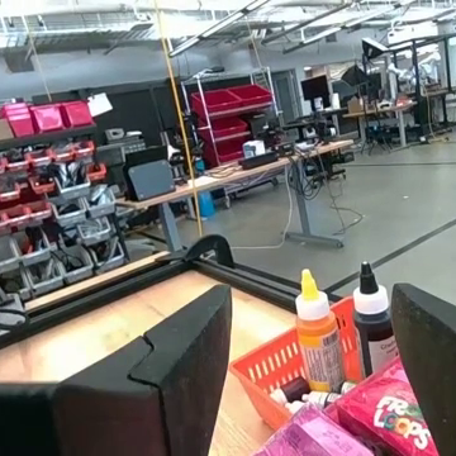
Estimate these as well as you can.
(1) Exercise: find the lateral displacement from the fingertips to the bottle @ (317,328). In centimeters, please.
Solution: 2.8 right
(2) How far forward is the bottle @ (317,328), measured from the fingertips along where the gripper points? In centimeters, please. Digits only.
Solution: 19.2
(3) Quick one: fingertip distance to the orange tray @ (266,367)? In centimeters, please. Digits only.
Solution: 27.4
